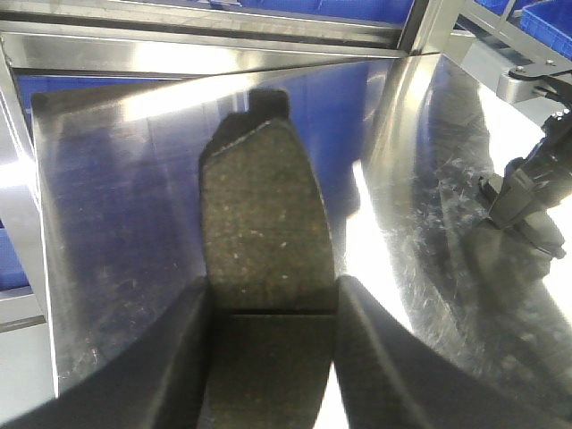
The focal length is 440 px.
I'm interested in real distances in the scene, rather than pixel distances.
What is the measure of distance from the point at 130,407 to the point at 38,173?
407mm

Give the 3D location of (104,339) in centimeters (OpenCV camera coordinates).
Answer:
(-11.8, 10.0, 30.7)

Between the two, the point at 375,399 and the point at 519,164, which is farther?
the point at 519,164

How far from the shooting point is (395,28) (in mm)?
714

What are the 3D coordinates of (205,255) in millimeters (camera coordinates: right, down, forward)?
(-19, 16, 116)

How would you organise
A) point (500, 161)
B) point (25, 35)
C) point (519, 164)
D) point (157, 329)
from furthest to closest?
point (500, 161)
point (25, 35)
point (519, 164)
point (157, 329)

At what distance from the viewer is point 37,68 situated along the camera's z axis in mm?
492

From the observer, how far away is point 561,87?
38.0 cm

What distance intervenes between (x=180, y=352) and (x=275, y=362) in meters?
0.044

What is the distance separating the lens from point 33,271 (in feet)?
2.091

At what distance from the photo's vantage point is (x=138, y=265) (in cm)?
35.2

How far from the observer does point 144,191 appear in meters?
0.411

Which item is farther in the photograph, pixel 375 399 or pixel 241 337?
pixel 241 337

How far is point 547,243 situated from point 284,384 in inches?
15.82

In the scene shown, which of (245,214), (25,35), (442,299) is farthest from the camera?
(25,35)

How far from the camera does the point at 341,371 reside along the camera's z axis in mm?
109

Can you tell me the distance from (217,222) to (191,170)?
1.105 feet

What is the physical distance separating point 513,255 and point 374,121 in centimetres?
22.7

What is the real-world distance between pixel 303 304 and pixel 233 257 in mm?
22

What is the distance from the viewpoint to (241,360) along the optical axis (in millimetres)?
117

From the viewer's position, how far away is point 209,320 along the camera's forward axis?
104mm

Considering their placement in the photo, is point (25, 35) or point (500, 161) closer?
point (25, 35)

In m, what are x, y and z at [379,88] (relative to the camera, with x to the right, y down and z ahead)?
(0.147, -0.151, 0.625)
